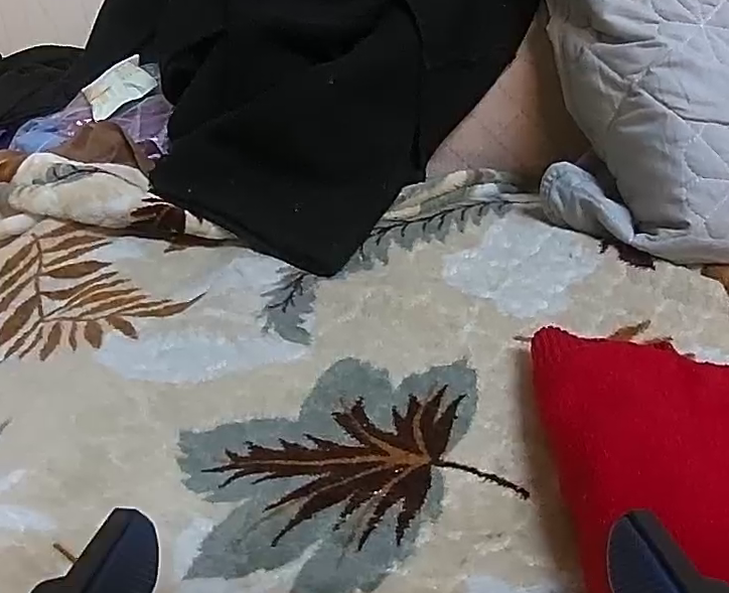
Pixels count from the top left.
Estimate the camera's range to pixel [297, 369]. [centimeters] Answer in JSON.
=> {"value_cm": 33.0}
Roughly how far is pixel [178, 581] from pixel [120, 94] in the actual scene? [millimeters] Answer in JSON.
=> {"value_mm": 508}
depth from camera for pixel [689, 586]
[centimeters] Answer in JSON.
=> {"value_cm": 7.9}
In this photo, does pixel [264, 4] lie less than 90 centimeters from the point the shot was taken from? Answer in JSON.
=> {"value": true}
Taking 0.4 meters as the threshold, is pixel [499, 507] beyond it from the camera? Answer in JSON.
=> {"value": false}
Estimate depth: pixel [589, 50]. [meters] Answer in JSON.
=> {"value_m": 0.392}
